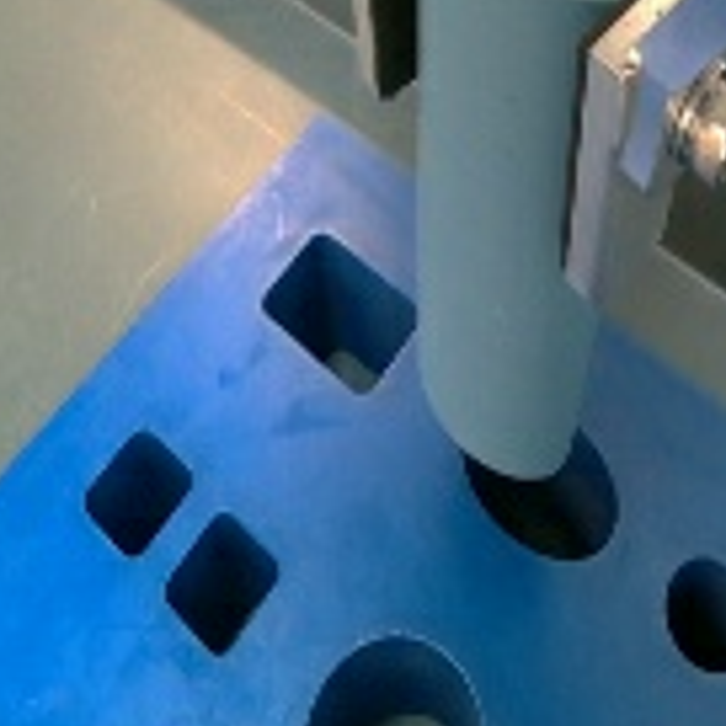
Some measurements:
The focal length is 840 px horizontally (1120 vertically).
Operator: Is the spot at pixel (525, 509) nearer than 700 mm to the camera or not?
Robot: yes
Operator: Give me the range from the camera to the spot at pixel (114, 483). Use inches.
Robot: 9.6 in
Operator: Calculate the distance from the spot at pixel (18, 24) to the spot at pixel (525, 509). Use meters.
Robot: 0.296 m
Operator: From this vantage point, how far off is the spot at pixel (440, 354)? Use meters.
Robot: 0.173 m
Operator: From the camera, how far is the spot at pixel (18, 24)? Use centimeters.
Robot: 40.4 cm
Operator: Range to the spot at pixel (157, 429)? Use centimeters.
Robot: 24.3 cm
